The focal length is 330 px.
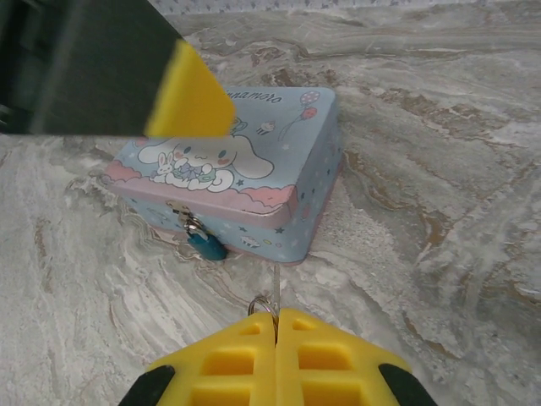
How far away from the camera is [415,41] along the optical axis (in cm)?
40.0

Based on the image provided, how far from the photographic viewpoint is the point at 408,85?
35.6 centimetres

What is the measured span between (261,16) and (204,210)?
1.559 feet

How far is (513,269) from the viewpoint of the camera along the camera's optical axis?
0.22 m

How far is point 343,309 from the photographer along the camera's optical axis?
23.0 cm

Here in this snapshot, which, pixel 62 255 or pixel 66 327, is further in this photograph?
pixel 62 255

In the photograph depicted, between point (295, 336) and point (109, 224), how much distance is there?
1.082 feet

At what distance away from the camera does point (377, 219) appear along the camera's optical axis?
0.875ft

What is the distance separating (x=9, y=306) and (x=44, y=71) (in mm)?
315

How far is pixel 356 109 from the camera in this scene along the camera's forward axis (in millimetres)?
355

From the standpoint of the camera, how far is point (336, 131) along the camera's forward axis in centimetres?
27.5

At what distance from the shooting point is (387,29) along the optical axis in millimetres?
435

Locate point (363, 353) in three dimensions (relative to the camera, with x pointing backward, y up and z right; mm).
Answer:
(-68, -31, 19)

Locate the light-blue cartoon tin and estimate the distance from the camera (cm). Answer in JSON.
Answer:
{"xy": [270, 168], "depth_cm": 22.7}

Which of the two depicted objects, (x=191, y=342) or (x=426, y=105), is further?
(x=426, y=105)

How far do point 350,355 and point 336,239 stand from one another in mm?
202

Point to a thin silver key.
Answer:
[276,286]

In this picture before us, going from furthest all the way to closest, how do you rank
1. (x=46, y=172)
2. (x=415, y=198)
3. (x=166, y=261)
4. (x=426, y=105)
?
(x=46, y=172)
(x=426, y=105)
(x=166, y=261)
(x=415, y=198)

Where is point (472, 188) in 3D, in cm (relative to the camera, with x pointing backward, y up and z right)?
(-26.0, 1.2, 15.9)
